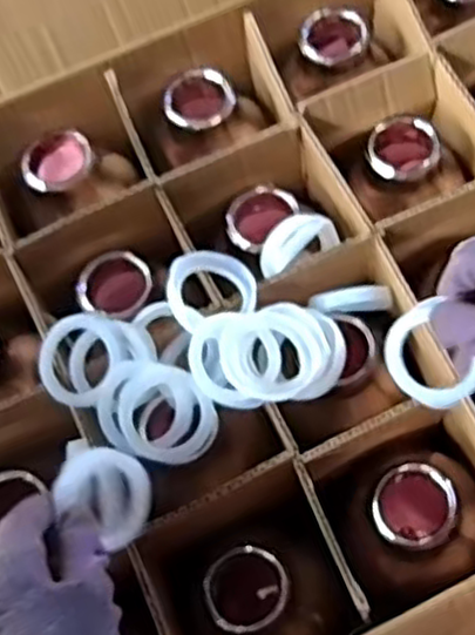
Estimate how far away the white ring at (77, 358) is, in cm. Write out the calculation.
Endpoints: (83, 312), (83, 408)
Actual span ~ 6.1 cm
Span in pixels = 408 - 312 = 96 px
Focal length ~ 810 px
Distance from the camera = focal length * actual span / span in pixels = 810 * 6.1 / 96 = 51.5 cm
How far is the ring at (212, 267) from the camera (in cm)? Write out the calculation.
Endpoints: (165, 292), (257, 292)
Actual span ~ 6.0 cm
Span in pixels = 257 - 165 = 92 px
Distance from the camera = focal length * actual span / span in pixels = 810 * 6.0 / 92 = 52.8 cm
